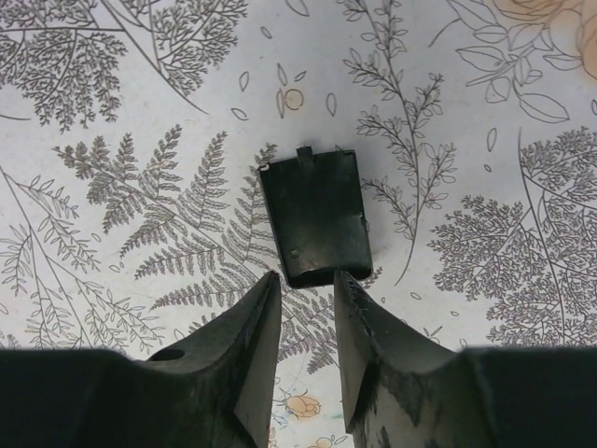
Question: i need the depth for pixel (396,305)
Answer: 18.6 cm

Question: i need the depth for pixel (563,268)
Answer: 17.2 cm

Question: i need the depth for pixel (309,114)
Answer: 15.3 cm

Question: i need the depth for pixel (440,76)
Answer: 14.3 cm

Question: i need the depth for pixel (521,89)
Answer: 14.3 cm

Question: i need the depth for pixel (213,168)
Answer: 16.5 cm

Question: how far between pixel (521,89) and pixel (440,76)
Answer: 3.0 cm

